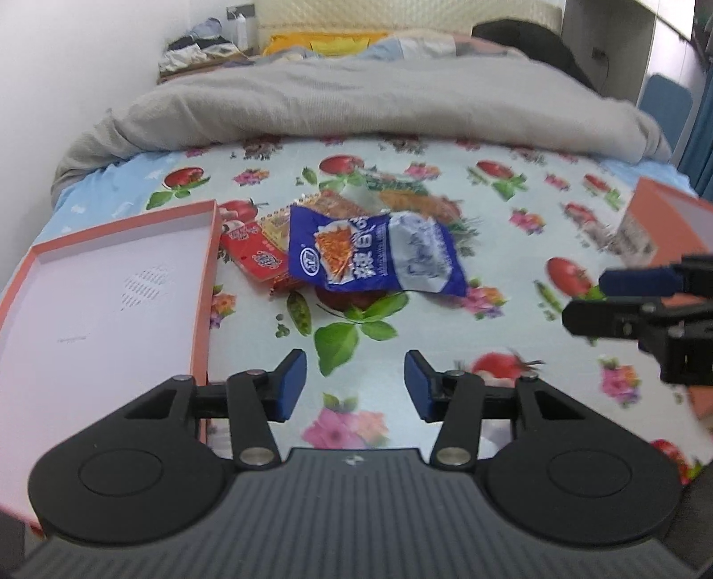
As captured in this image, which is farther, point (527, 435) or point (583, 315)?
point (583, 315)

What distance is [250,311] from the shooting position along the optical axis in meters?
0.288

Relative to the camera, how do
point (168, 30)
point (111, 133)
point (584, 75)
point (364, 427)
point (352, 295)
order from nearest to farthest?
point (364, 427), point (352, 295), point (111, 133), point (584, 75), point (168, 30)

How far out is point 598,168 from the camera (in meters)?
0.583

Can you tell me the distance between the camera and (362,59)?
32.55 inches

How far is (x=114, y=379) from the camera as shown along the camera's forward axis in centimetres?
22.1

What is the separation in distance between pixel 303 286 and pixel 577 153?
28.24 inches

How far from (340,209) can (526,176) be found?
0.349 metres

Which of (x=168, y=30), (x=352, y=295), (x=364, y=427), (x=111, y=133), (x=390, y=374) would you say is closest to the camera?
(x=364, y=427)

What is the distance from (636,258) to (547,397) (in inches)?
16.68

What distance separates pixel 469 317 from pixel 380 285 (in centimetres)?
8.7

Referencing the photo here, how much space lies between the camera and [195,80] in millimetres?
548

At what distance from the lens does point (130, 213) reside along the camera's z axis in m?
0.390

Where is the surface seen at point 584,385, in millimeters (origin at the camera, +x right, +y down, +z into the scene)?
(202, 94, 236)

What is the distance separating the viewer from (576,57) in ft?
4.785

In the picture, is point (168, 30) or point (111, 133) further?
point (168, 30)

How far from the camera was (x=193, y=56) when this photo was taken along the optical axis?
49.49 inches

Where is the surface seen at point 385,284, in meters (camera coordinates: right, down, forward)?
(0.025, 0.004, 0.301)

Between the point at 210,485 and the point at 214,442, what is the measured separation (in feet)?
0.601

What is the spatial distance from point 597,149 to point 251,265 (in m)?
0.799

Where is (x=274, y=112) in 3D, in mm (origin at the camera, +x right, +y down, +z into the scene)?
(-145, -293, 518)

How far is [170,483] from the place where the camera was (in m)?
0.046

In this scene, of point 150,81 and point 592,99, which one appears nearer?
point 592,99
